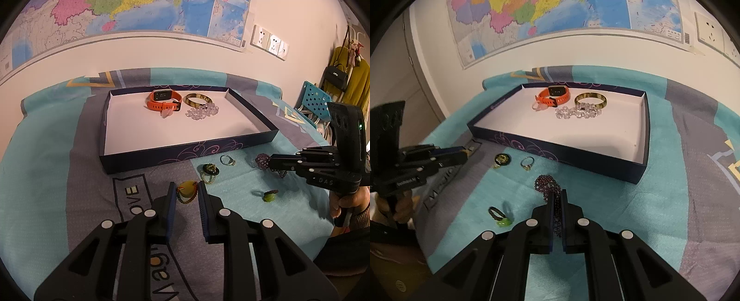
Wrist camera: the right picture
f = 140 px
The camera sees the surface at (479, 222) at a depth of one hundred thirty-four millimetres.
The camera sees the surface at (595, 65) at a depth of three hundred eight millimetres.
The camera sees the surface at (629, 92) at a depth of two hundred twenty-two millimetres.
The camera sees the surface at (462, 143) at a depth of two hundred fifty-two millimetres.
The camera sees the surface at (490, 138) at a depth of two hundred twenty millimetres.
